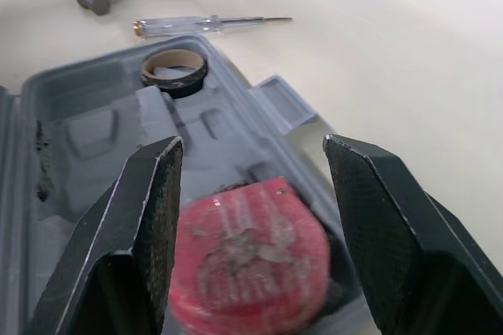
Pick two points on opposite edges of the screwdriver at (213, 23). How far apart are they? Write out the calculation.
Real span: about 13.1 cm
Opposite edges: (133, 29), (291, 18)
Apparent span = sqrt((291 - 133)^2 + (29 - 18)^2) = 158 px
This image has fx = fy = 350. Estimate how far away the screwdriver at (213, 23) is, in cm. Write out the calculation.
Distance = focal length * real span / apparent span = 350 * 13.1 / 158 = 29.0 cm
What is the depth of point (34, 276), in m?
0.127
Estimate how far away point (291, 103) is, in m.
0.195
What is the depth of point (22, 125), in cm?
18.7
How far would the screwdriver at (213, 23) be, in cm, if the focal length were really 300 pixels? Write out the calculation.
Distance = focal length * real span / apparent span = 300 * 13.1 / 158 = 24.9 cm
